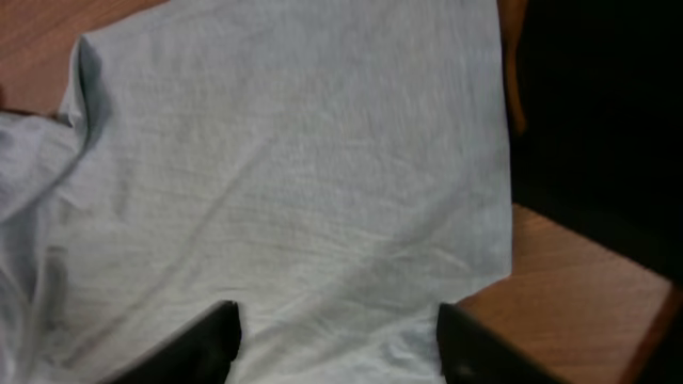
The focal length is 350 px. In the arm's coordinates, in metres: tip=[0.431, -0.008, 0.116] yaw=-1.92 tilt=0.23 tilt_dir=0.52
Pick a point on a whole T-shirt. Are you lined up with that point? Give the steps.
Whole T-shirt: pixel (261, 170)
Where the gripper would land: (375, 192)
Error right in the picture ≈ -0.074 m
Error up in the picture ≈ 0.010 m
Picture right, in the arm's axes = (cos(yaw), sin(yaw)) = (cos(-1.92), sin(-1.92)) = (-0.342, -0.940)
Picture up, in the arm's axes = (-sin(yaw), cos(yaw)) = (0.940, -0.342)
Move = error right * picture right + error up * picture up = -0.074 * (-0.342, -0.940) + 0.010 * (0.940, -0.342) = (0.035, 0.066) m
New position = tip + move = (0.431, -0.008) + (0.035, 0.066) = (0.466, 0.058) m
Length of the move = sqrt(0.035^2 + 0.066^2) = 0.075 m
Lined up (within 0.02 m)? 0.075 >= 0.02, so no
